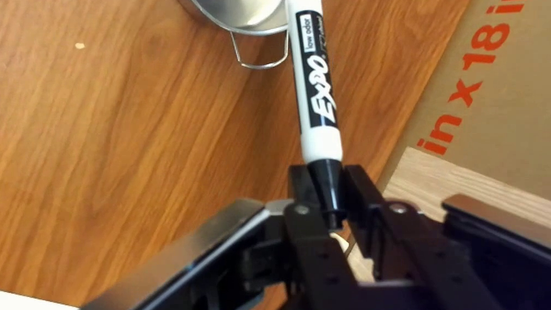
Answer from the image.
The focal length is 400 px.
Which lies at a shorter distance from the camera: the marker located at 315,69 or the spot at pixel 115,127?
the marker located at 315,69
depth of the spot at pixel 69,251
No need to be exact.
about 29cm
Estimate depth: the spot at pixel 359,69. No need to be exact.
about 32cm
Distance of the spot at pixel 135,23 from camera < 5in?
no
